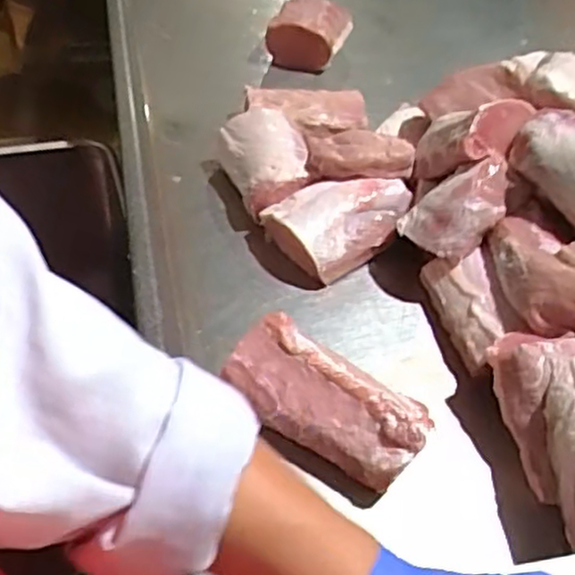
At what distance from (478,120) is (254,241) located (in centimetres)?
31.1

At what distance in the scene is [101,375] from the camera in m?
0.328

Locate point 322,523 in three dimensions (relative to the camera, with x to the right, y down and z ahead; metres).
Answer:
(0.017, 0.113, 0.342)

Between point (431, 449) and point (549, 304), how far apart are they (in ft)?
0.613

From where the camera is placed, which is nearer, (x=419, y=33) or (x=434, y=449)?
(x=434, y=449)

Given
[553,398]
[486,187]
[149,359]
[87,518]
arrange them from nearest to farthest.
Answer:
[87,518]
[149,359]
[553,398]
[486,187]

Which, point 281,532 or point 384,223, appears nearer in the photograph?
point 281,532

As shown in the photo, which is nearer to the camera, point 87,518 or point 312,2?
point 87,518

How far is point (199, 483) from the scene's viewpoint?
0.319 meters

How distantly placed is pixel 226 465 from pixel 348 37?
3.615 feet

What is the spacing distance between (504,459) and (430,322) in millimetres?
185

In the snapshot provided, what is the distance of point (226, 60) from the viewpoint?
1375 mm

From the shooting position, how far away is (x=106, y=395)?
1.073 ft

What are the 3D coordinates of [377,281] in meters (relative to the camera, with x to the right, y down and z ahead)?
(0.111, -0.007, 0.870)

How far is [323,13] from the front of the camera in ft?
4.026

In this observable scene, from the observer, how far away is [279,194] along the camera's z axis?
877mm

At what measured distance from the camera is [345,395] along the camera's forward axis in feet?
2.159

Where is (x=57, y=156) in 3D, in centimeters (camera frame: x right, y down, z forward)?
(-41.5, -23.7, 127.7)

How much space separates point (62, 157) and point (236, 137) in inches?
18.43

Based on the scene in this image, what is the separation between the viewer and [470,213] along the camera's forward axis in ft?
2.594

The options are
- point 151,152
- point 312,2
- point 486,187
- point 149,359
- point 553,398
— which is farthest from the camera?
point 312,2

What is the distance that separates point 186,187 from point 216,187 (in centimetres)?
5.0

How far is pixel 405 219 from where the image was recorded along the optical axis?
84.0 centimetres
